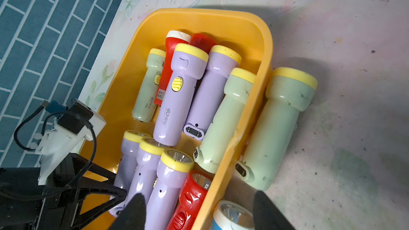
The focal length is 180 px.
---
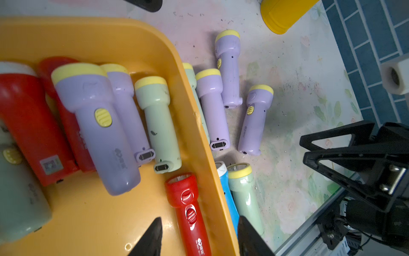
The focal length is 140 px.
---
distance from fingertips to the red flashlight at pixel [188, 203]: 10 cm
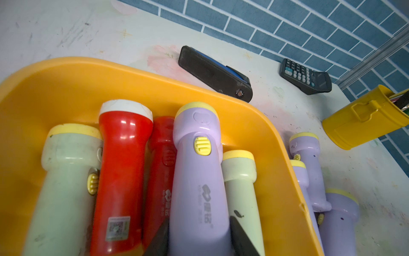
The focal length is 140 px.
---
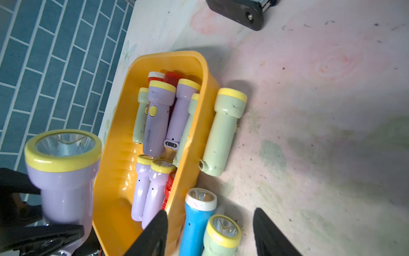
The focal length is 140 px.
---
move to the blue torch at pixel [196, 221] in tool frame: left by 1 cm, then down by 10 cm, then forward by 6 cm
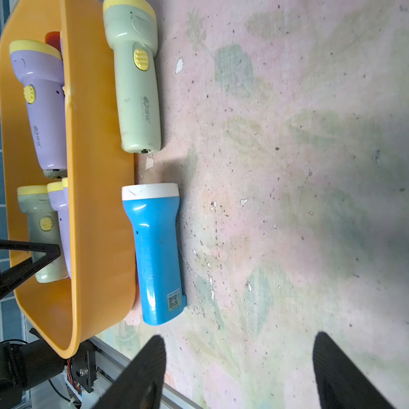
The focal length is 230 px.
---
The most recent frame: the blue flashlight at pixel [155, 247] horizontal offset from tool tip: left by 7 cm
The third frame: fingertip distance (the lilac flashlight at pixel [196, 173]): 3 cm
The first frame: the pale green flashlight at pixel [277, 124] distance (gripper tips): 13 cm
